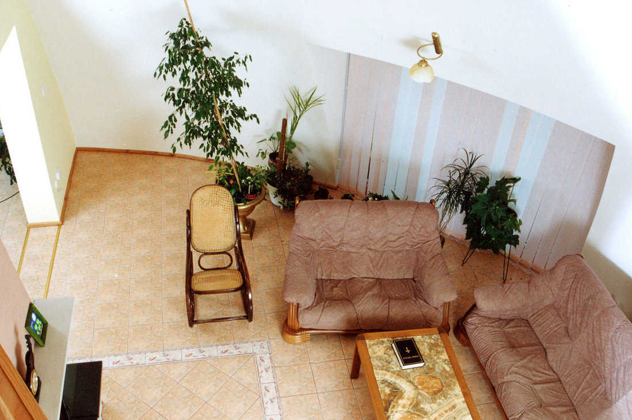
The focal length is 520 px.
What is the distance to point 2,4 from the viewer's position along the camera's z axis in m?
4.74

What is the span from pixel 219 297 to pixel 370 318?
167 centimetres

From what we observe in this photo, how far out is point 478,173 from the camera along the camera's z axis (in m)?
5.84

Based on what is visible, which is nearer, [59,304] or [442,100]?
[59,304]

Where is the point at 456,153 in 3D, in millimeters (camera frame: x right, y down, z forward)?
(1602, -638, 5910)

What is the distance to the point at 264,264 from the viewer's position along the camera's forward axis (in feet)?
19.6

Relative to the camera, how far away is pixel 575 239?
17.7 feet

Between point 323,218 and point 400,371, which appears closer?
point 400,371

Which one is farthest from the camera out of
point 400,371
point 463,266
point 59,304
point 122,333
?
point 463,266

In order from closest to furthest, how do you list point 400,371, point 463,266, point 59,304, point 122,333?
point 59,304
point 400,371
point 122,333
point 463,266

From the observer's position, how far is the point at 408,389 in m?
4.18

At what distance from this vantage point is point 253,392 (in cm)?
464

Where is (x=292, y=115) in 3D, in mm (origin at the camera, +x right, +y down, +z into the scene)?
(-309, -1223, 6692)

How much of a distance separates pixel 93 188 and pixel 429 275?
15.2ft

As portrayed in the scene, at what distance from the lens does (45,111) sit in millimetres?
6074

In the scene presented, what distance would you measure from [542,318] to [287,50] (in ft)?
13.1

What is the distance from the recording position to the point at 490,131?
218 inches

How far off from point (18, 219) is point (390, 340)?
15.7 feet

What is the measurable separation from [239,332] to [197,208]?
134 centimetres

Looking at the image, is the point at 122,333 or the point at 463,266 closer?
the point at 122,333

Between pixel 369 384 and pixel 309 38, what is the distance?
332cm

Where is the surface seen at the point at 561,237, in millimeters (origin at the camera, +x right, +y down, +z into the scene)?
(2595, 292, 5518)

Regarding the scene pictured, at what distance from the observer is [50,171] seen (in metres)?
6.04
